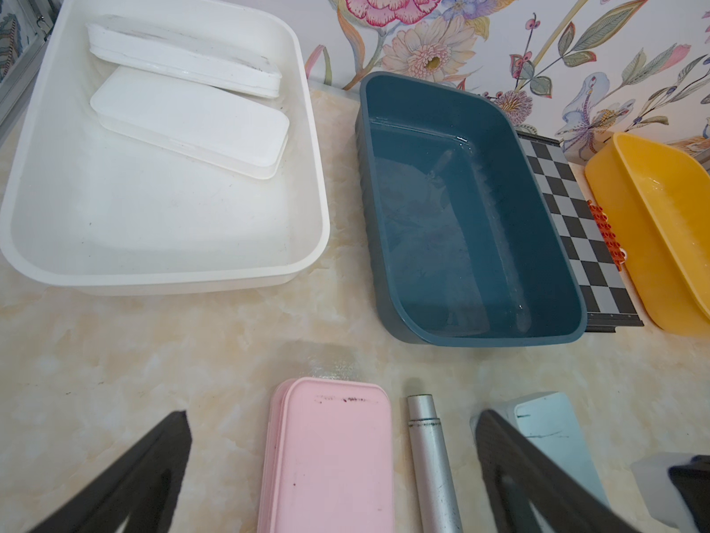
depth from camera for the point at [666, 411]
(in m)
0.437 m from the camera.
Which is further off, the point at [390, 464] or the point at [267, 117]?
The point at [267, 117], I'd say.
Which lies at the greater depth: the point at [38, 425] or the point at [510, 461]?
The point at [38, 425], I'd say.
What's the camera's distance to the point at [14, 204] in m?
I'd estimate 0.193 m.
